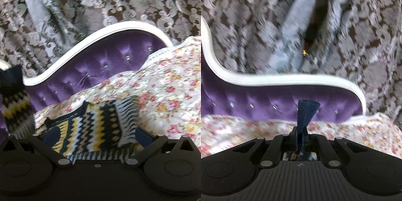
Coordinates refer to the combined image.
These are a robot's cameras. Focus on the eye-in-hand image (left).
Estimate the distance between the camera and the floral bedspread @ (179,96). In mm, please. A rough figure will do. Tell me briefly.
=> Around 205 mm.
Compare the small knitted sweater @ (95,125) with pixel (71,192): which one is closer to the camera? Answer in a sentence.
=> Pixel (71,192) is the nearer one.
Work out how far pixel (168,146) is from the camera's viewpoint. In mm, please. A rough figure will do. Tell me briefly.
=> 75 mm or so.
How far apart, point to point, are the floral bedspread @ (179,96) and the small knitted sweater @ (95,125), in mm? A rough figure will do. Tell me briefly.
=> Looks like 195 mm.
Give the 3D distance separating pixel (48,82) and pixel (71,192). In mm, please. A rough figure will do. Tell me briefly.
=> roughly 575 mm
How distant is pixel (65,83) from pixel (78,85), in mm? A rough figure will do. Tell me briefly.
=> About 66 mm, straight-line.
